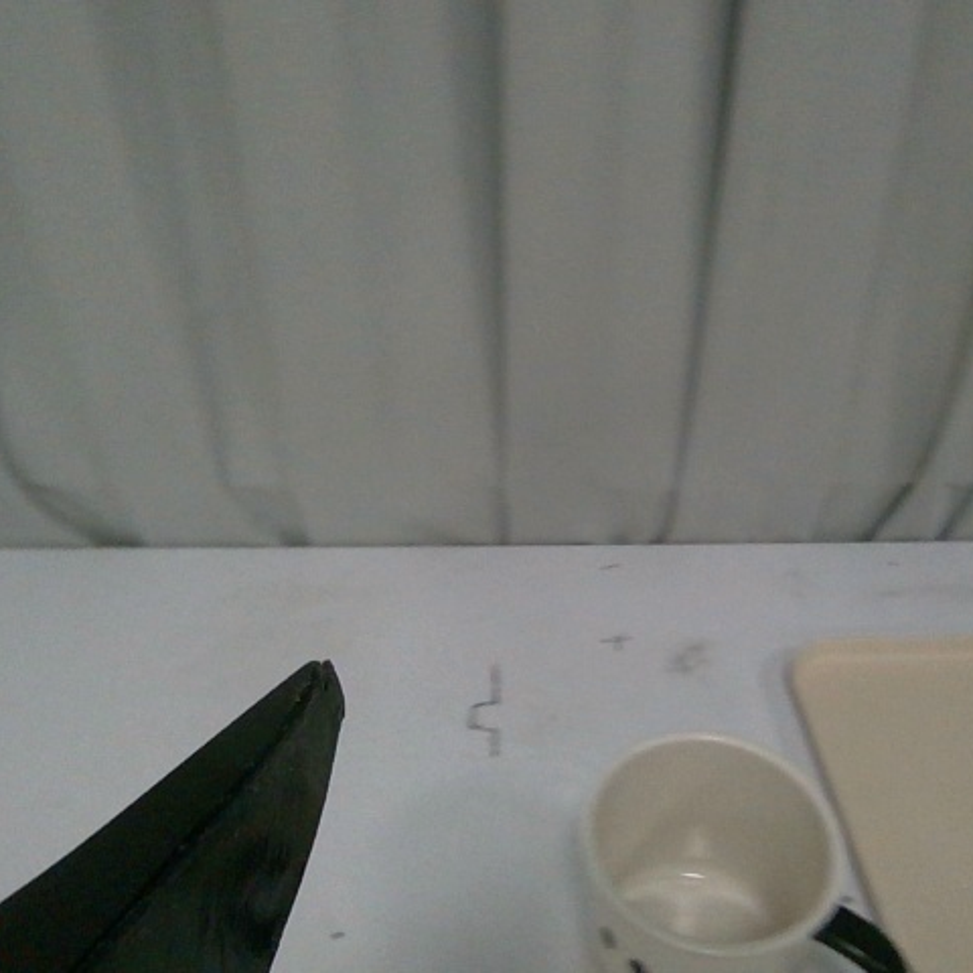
How far past the fingertips, in the pointing direction, is the mug @ (708, 858) (inches)? No need to be exact. Answer in JSON.
Answer:
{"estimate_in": 6}
how far left or right do the fingers have to go to be in line with the mug @ (708, 858)
In inches, please. No need to be exact. Answer in JSON. Positive means right.
Answer:
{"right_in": 2}
gripper cam: up or down to line up with the mug @ (708, 858)? Answer in JSON.
Answer:
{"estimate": "down"}
